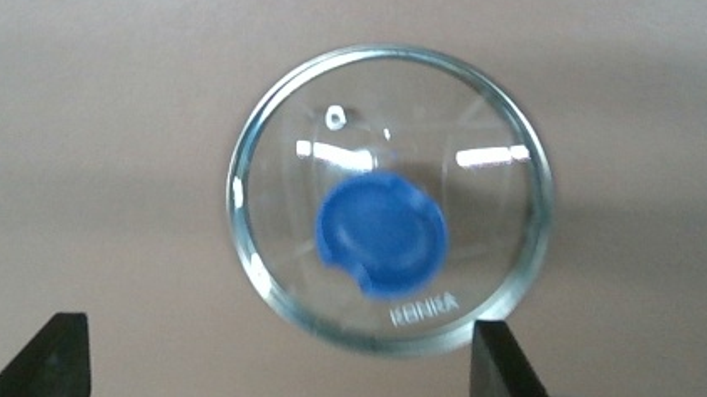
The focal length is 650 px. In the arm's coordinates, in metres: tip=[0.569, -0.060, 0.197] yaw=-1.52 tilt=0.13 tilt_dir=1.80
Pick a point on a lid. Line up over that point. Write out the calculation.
Lid: at (391, 196)
Spot straight below the gripper: (341, 206)
Error right in the image ≈ 0.023 m
Error up in the image ≈ 0.005 m
Image right, in the arm's axes = (cos(yaw), sin(yaw)) = (cos(-1.52), sin(-1.52)) = (0.051, -0.999)
Image up, in the arm's axes = (-sin(yaw), cos(yaw)) = (0.999, 0.051)
Move = error right × image right + error up × image up = 0.023 × (0.051, -0.999) + 0.005 × (0.999, 0.051) = (0.006, -0.023) m
Target = tip + move = (0.569, -0.060) + (0.006, -0.023) = (0.575, -0.083) m
Distance to move = √(0.006² + (-0.023)²) = 0.024 m
Lined up already (within 0.02 m)? 0.024 ≥ 0.02, so no
